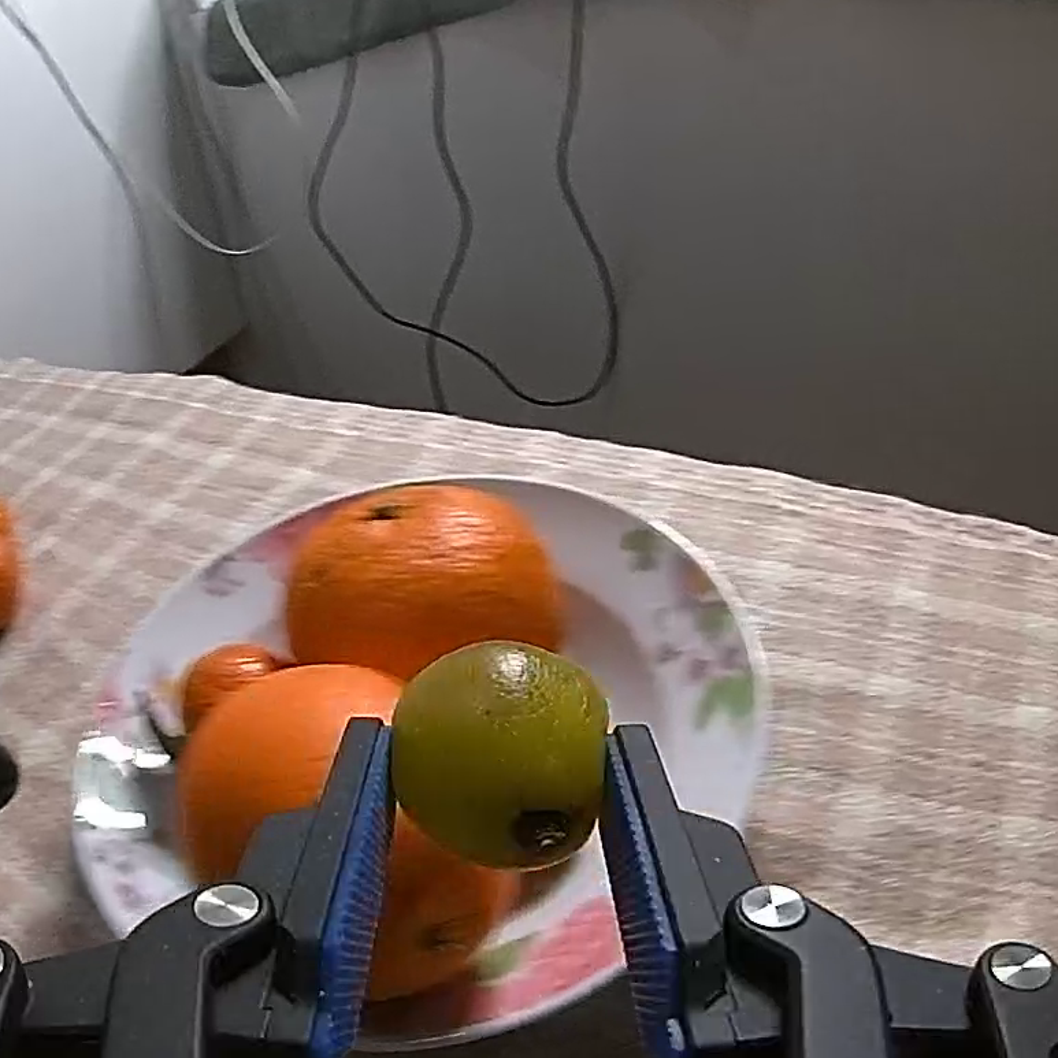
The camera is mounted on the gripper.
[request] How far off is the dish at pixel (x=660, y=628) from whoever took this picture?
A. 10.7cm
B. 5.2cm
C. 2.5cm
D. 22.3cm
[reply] D. 22.3cm
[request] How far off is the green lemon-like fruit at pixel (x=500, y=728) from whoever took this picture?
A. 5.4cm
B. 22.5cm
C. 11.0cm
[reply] C. 11.0cm
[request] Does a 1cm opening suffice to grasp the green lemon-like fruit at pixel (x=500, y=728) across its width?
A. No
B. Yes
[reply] A. No
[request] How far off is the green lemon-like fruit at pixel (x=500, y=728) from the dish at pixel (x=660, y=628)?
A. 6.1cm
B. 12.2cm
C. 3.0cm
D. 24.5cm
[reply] B. 12.2cm
